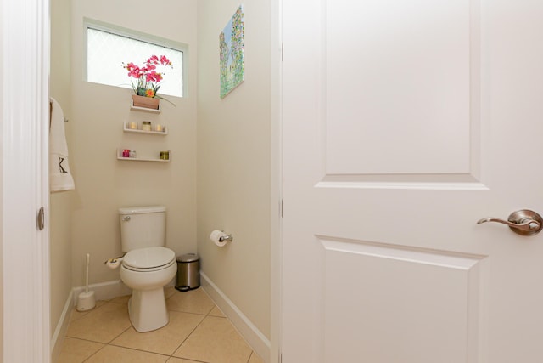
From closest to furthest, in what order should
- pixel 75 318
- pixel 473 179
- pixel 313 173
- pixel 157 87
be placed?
pixel 473 179 → pixel 313 173 → pixel 75 318 → pixel 157 87

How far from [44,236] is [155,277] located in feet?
3.26

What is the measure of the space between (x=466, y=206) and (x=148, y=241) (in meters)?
2.16

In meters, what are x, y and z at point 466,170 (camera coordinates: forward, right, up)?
(0.67, 0.54, 0.03)

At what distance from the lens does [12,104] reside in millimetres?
640

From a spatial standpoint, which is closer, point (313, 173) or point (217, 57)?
point (313, 173)

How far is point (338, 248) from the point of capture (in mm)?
907

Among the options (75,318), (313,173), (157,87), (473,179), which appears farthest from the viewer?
(157,87)

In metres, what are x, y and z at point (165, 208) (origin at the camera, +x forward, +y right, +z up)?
(2.23, -0.98, -0.25)

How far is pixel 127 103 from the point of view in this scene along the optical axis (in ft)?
7.03

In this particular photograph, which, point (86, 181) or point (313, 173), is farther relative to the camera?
point (86, 181)

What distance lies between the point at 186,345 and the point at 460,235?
158cm

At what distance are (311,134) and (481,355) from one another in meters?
0.83

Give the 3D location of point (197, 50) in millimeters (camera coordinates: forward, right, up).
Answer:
(2418, -747, 1315)

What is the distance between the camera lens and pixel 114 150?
2100mm

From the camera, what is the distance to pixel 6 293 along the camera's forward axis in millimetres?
638

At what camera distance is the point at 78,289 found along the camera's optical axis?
1942 mm

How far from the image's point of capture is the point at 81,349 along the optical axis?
1423 millimetres

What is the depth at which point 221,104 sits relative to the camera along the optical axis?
1.91m

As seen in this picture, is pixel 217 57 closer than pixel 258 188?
No

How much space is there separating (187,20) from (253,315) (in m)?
2.68

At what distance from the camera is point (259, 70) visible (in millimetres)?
1395

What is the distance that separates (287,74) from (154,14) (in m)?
2.03
